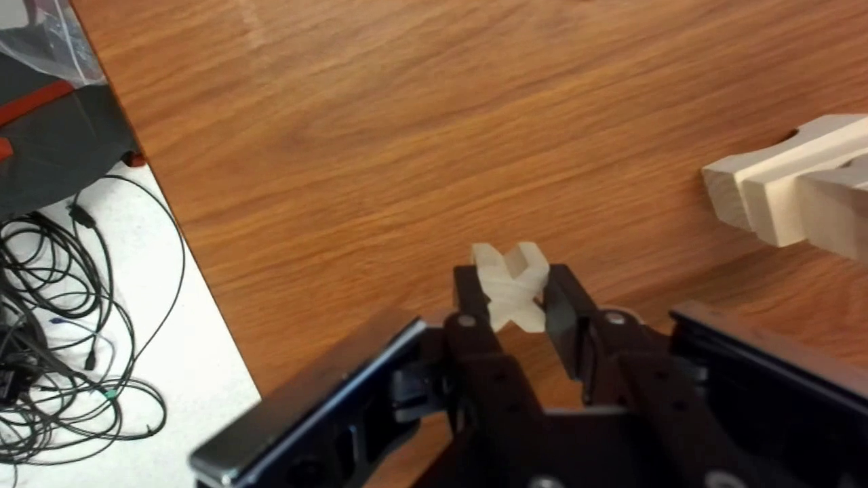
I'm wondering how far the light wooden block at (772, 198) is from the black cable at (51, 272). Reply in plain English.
Measured in 3D, the distance from the black cable at (51, 272) to the light wooden block at (772, 198) is 127.2 centimeters.

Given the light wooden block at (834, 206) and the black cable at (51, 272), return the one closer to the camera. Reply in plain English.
Checking the light wooden block at (834, 206) against the black cable at (51, 272), the one with less depth is the light wooden block.

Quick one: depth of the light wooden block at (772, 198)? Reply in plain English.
The camera sees the light wooden block at (772, 198) at a depth of 19.8 centimeters.

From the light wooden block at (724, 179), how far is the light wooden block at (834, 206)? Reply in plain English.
A straight line from the light wooden block at (724, 179) to the light wooden block at (834, 206) would be 4.7 centimeters long.

